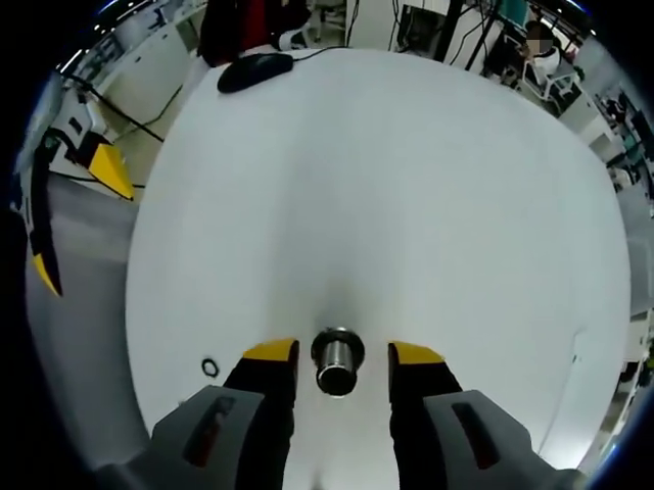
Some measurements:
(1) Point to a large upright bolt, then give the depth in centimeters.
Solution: column 337, row 361, 9 centimeters
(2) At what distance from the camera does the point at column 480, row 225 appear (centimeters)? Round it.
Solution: 17
